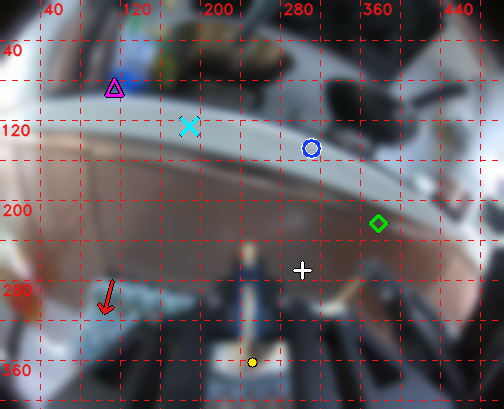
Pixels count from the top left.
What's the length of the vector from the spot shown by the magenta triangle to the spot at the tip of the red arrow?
46.1 centimetres
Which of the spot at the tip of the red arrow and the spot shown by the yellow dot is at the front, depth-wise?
the spot shown by the yellow dot
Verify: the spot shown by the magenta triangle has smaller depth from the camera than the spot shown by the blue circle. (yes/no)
no
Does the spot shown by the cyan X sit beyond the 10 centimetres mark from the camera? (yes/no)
yes
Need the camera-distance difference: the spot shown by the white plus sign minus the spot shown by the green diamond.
4.9 centimetres
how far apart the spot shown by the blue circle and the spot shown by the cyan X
13.6 centimetres
